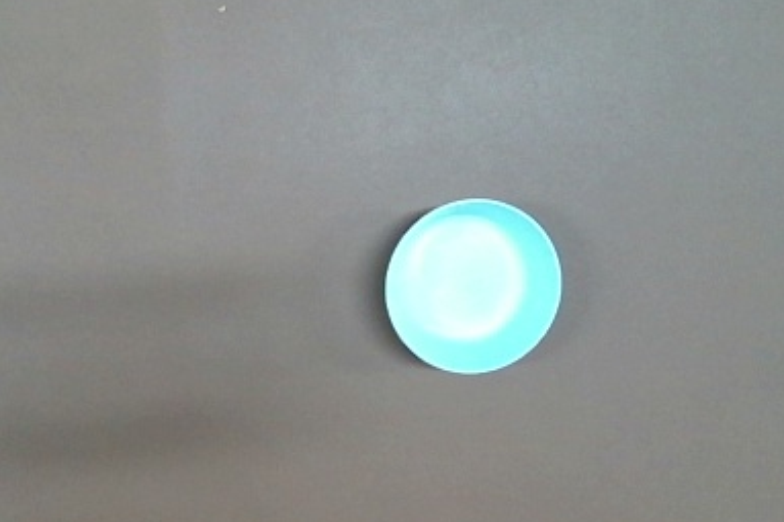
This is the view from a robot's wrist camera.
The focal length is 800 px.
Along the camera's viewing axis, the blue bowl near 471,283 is 58.4 cm out.
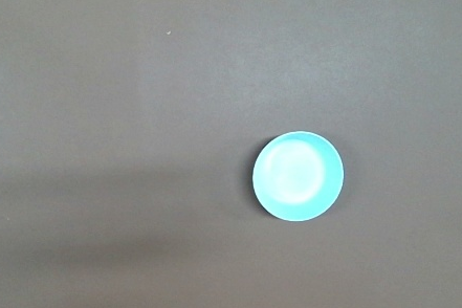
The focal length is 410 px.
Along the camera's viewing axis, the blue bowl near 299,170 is 57.8 cm out.
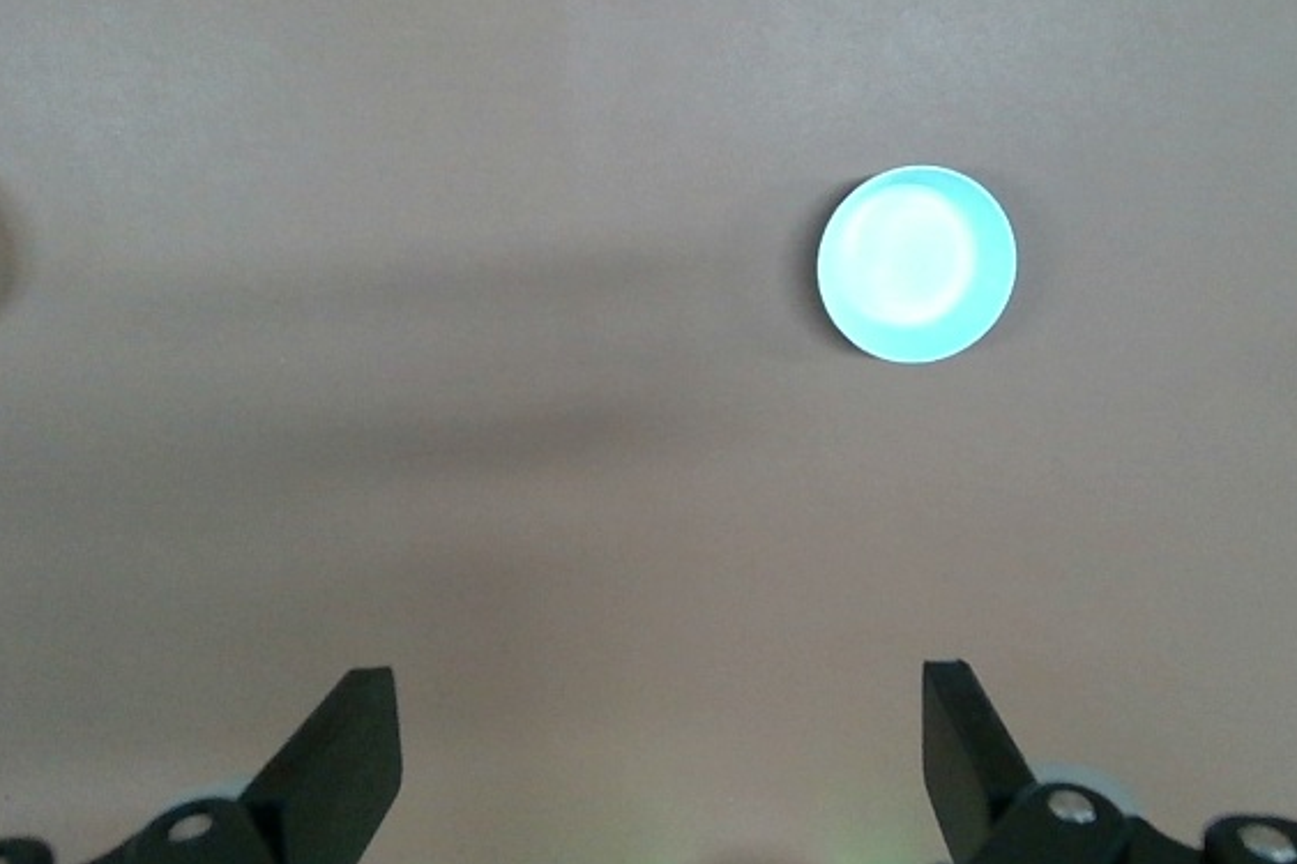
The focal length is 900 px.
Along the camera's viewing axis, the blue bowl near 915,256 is 58.1 cm out.
